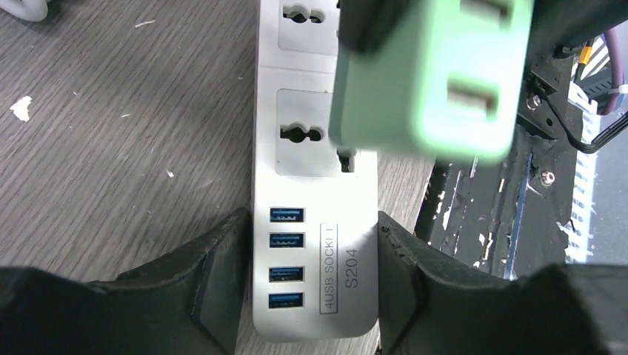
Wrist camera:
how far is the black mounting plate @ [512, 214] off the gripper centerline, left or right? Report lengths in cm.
For the black mounting plate @ [512, 214]: 13.2 centimeters to the right.
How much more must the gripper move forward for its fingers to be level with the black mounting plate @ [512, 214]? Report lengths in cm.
3.4 centimeters ahead.
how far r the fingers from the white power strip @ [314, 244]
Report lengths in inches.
My estimate: 1.4 inches.
